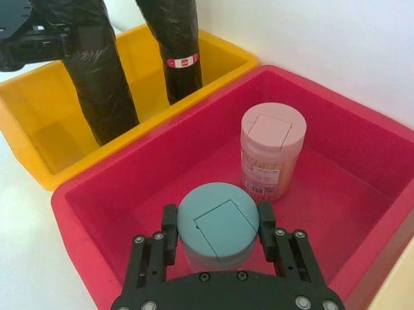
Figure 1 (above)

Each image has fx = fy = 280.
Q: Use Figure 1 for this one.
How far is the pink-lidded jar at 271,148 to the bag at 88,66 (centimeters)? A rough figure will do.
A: 16
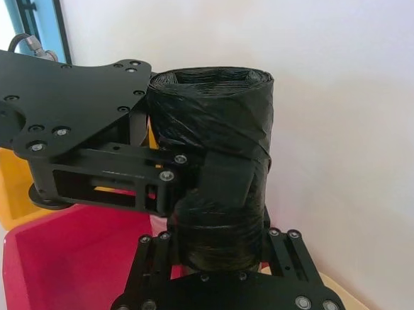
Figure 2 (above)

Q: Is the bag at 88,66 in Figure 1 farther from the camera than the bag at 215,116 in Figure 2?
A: yep
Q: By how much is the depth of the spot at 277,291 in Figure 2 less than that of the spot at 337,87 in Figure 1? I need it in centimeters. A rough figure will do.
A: 15
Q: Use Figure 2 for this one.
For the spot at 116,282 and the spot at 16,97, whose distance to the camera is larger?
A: spot at 116,282
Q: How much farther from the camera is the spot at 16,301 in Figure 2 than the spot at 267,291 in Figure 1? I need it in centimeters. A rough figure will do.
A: 14
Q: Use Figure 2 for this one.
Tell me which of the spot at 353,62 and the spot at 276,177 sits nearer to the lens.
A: spot at 353,62
